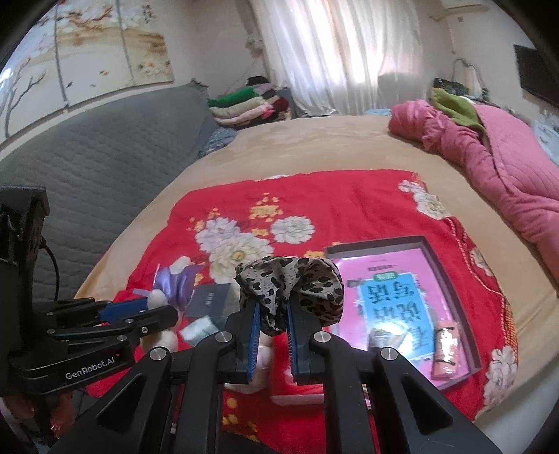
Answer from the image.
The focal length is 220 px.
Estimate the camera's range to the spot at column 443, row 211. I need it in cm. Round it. 45 centimeters
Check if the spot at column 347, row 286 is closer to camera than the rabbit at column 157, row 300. no
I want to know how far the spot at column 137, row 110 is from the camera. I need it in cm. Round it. 85 centimeters
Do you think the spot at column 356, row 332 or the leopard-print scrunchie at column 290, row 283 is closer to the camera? the leopard-print scrunchie at column 290, row 283
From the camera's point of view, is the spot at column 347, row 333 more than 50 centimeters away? no
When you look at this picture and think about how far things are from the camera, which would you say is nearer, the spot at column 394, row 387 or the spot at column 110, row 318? the spot at column 394, row 387
